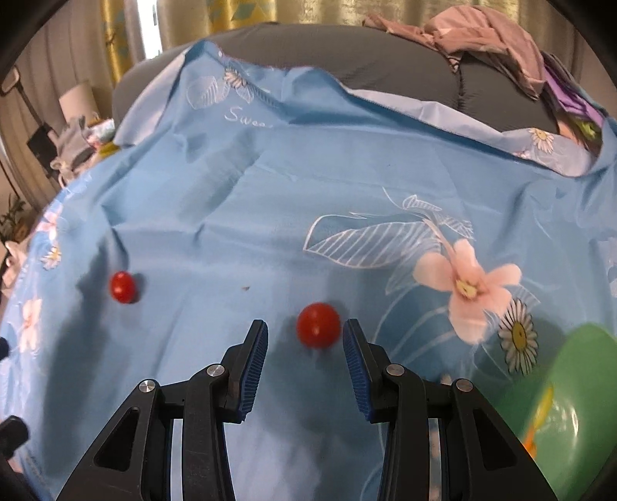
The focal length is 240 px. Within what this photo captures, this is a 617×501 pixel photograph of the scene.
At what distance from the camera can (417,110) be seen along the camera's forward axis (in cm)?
29.8

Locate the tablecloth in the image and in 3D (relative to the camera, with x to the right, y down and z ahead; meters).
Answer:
[269,185], at (-0.037, -0.079, 0.225)

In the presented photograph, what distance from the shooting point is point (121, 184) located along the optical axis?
257mm

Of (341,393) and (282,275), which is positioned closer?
(341,393)

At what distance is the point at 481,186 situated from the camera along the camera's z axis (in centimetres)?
24.0

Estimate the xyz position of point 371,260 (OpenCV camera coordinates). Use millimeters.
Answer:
(45, -2, 163)

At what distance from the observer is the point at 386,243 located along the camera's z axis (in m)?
0.161

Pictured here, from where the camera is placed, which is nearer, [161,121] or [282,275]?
[282,275]

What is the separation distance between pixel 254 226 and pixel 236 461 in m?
0.163

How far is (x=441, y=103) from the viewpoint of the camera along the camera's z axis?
0.984ft

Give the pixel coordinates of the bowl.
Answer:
(570, 389)

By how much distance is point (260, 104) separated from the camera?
1.094ft

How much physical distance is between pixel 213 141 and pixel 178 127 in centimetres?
9.0

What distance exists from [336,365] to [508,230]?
23.1 centimetres

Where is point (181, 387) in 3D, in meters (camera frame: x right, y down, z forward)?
(-0.046, 0.045, 0.069)

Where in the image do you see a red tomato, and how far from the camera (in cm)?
(319, 325), 13.5 cm

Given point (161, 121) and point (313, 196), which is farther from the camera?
point (161, 121)

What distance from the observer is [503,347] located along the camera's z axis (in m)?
0.131

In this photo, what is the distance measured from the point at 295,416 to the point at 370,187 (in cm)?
21.5

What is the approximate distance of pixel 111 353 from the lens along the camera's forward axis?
0.446ft
